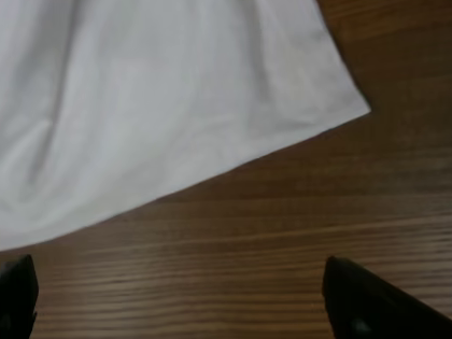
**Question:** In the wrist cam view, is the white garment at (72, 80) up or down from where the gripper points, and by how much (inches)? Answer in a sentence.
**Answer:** That's 0.3 inches up, gripper frame.

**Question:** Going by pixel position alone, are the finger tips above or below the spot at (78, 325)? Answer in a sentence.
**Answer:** In the photo, the finger tips are above the spot at (78, 325).

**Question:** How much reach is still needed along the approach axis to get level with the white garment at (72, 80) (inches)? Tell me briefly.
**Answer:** 7.2 inches from the fingertips.

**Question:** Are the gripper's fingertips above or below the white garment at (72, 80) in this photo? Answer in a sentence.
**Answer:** In the photo, the gripper's fingertips are below the white garment at (72, 80).

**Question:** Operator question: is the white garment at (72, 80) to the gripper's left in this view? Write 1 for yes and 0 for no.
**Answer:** 1

